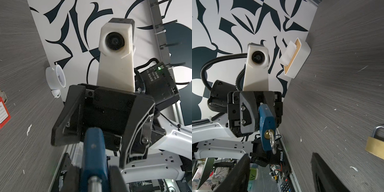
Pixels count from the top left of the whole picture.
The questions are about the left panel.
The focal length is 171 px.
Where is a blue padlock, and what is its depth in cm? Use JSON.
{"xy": [94, 153], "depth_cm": 8.4}
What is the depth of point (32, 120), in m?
0.446
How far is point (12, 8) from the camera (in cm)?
50.2
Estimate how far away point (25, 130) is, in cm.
40.8
